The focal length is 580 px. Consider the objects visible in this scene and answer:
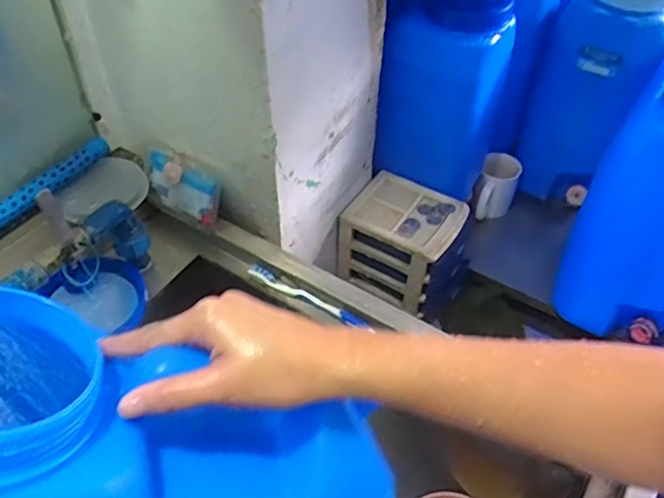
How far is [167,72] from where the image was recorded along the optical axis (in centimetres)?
67.3

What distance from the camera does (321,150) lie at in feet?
2.527

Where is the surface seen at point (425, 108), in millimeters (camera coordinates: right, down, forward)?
(144, -216, 897)

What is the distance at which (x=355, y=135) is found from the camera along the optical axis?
2.794 feet

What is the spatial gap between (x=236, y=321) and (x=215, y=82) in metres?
0.380

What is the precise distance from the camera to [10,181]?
689 mm

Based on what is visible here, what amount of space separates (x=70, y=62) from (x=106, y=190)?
0.152m

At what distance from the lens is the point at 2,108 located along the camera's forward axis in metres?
0.631

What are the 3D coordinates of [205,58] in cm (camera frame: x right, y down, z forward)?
(-13.5, -20.2, 62.1)

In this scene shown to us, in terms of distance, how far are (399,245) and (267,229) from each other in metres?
0.216

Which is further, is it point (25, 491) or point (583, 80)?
point (583, 80)

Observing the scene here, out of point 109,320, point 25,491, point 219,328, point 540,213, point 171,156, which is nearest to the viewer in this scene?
point 25,491

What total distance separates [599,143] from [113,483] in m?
1.035

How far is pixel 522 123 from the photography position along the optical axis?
108.8cm

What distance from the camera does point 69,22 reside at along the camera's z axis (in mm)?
673

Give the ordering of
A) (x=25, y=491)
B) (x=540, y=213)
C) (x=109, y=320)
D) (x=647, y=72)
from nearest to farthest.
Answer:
(x=25, y=491) < (x=109, y=320) < (x=647, y=72) < (x=540, y=213)

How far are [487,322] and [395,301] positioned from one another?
15.4cm

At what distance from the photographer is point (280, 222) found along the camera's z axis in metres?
0.742

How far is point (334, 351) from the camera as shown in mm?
331

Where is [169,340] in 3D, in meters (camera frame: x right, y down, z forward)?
(-0.095, 0.053, 0.340)

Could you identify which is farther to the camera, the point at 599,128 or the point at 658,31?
the point at 599,128

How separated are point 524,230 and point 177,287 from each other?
0.764 metres

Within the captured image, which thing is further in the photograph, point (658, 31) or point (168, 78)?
point (658, 31)
